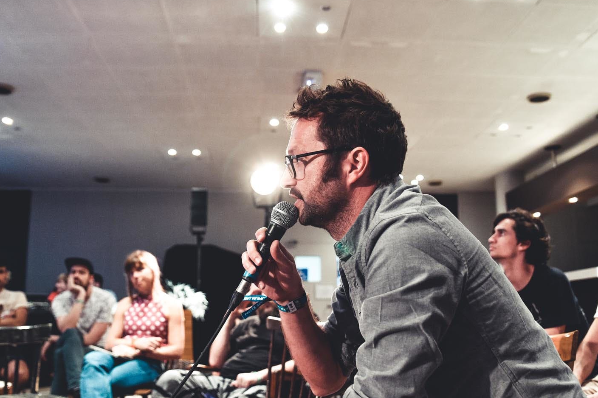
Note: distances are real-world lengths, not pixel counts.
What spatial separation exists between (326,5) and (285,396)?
120 inches

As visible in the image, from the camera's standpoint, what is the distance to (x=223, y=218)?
412 inches

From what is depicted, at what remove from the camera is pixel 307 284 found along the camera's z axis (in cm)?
1066

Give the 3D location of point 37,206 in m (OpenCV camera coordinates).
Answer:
(-5.08, 0.15, 10.27)

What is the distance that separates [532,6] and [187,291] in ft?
15.7

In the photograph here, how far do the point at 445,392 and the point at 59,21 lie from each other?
182 inches

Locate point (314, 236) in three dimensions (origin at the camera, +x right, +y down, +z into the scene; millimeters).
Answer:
(314, 755, 10447)

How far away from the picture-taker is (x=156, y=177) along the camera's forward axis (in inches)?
377

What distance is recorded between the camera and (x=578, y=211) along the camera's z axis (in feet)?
30.1

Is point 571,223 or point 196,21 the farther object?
point 571,223

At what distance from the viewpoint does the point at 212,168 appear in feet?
29.5

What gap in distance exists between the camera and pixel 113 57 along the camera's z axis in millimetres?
5131

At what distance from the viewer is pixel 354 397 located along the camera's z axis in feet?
2.79

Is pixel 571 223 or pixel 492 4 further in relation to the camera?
pixel 571 223

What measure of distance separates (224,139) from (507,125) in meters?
3.82

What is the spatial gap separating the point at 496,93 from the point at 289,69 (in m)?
2.35

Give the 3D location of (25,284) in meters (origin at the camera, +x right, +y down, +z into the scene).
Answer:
(-5.14, 1.61, 9.90)

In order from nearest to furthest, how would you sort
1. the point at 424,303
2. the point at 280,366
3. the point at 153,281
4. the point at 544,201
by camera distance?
the point at 424,303 < the point at 280,366 < the point at 153,281 < the point at 544,201

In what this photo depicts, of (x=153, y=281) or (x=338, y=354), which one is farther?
(x=153, y=281)

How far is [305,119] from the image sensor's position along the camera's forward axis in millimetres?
1244

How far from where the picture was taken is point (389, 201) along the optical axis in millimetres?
1061

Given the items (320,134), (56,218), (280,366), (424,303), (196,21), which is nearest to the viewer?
(424,303)

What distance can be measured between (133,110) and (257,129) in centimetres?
161
